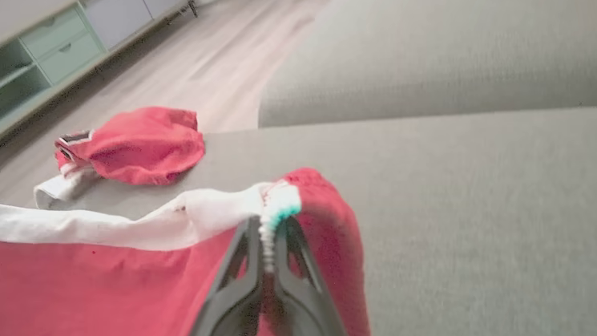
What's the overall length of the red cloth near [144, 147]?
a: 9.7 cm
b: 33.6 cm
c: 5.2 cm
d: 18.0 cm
d
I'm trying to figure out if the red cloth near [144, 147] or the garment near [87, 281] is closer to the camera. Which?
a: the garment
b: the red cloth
a
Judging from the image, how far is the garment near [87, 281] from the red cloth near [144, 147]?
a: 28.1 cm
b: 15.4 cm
a
